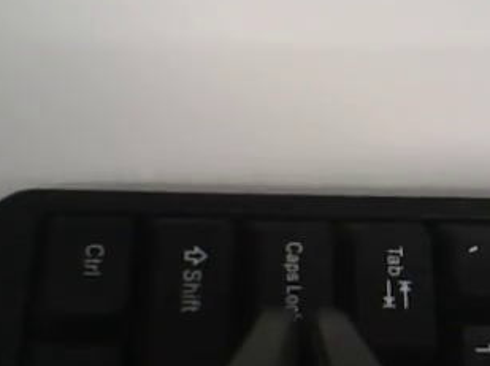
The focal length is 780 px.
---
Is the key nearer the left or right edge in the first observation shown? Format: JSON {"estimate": "right"}
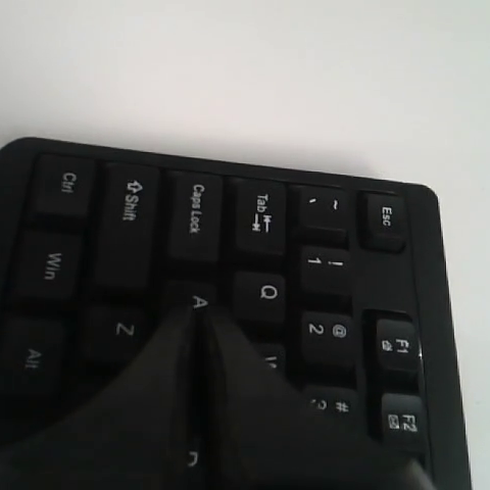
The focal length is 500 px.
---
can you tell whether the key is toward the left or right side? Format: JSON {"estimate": "left"}
